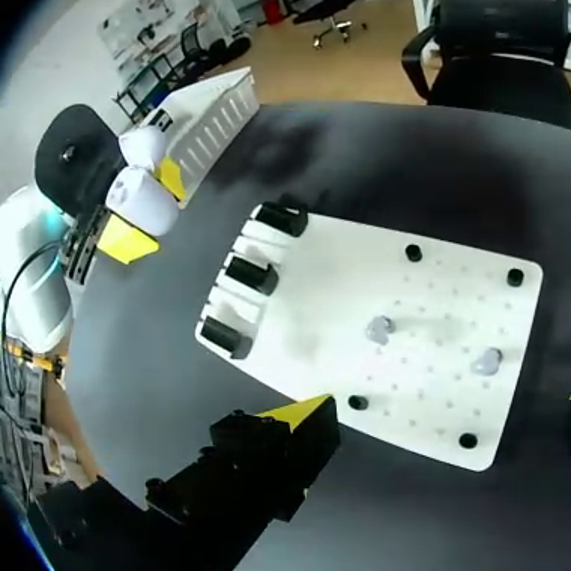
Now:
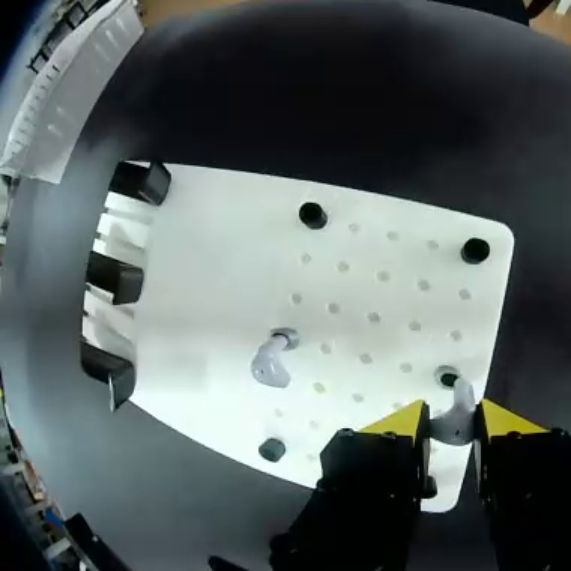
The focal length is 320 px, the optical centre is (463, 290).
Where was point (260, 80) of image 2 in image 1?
[372, 163]
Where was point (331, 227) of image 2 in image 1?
[424, 261]
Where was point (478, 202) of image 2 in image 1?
[520, 250]
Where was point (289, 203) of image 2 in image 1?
[398, 245]
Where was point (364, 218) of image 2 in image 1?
[446, 257]
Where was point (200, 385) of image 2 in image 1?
[311, 355]
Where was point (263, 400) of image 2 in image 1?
[359, 367]
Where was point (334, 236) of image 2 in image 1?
[426, 267]
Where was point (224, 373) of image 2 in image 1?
[333, 346]
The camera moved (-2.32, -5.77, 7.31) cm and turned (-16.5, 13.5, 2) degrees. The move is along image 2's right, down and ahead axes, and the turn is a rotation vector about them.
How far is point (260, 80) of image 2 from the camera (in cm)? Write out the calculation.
In image 1: (372, 163)
Lens distortion: too large to triangulate
Estimated depth: about 14.8 cm
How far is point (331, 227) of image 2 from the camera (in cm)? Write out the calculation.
In image 1: (424, 261)
Lens distortion: too large to triangulate
Estimated depth: about 14.5 cm
